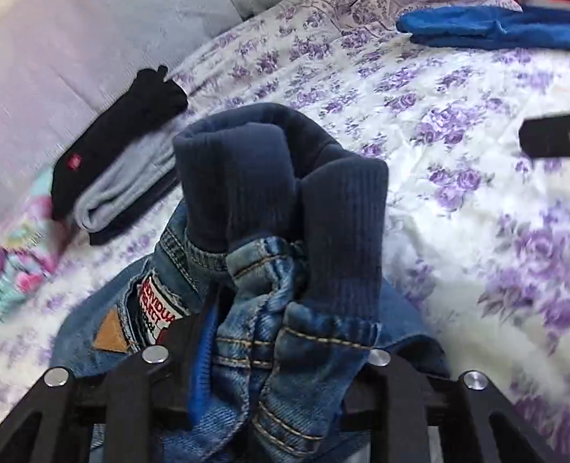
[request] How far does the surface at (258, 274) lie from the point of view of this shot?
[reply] Seen from the camera, the surface at (258, 274) lies at a depth of 88 millimetres.
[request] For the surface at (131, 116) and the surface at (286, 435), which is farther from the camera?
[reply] Seen from the camera, of the surface at (131, 116) and the surface at (286, 435) the further one is the surface at (131, 116).
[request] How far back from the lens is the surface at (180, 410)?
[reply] The camera sees the surface at (180, 410) at a depth of 61 millimetres.
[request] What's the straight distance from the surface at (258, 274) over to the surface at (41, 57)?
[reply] The Euclidean distance from the surface at (258, 274) to the surface at (41, 57) measures 935 millimetres.
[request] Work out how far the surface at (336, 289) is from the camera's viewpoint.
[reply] The distance from the camera to the surface at (336, 289) comes out to 78 millimetres.
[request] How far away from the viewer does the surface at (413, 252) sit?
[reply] The distance from the camera to the surface at (413, 252) comes out to 181 millimetres.
